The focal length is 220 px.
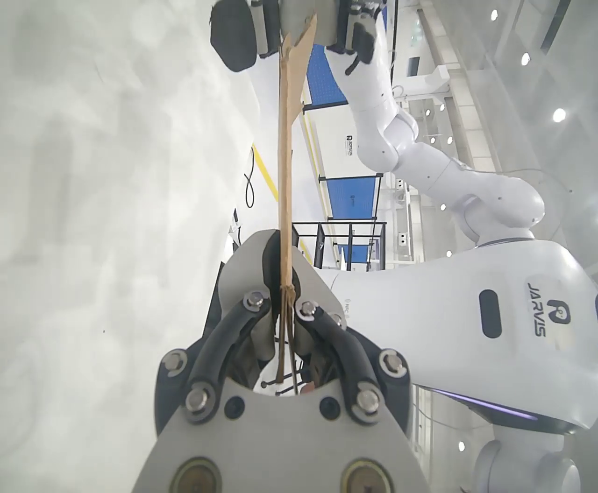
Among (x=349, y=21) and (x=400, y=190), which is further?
(x=400, y=190)

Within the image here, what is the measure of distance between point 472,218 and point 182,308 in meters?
0.590

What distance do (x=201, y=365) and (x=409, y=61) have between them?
22.380 ft

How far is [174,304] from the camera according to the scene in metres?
0.323

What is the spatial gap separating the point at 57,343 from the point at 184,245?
0.187 meters

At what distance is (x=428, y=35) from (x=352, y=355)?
7342 mm

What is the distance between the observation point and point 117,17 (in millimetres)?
214

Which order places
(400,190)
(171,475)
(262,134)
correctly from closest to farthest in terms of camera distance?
(171,475) < (262,134) < (400,190)

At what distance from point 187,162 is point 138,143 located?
8.5 cm

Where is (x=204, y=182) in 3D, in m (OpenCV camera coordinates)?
(-0.139, -0.117, 0.380)

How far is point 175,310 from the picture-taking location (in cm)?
32.5

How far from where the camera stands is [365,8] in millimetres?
182

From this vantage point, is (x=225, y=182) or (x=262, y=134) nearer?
(x=225, y=182)

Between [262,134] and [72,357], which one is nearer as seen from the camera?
[72,357]

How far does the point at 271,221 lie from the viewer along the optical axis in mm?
2236

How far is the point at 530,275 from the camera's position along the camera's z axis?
0.291m

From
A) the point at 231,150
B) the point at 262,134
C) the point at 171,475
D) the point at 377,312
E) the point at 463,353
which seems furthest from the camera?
the point at 262,134

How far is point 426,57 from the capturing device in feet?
14.897

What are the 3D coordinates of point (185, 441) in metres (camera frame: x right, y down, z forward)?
(-0.024, 0.045, 0.050)

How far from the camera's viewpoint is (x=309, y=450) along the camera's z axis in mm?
49

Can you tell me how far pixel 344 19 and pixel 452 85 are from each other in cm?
648.9

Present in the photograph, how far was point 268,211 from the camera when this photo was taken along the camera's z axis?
2.158 metres

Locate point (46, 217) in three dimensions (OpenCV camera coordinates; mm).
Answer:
(-203, -28, 176)
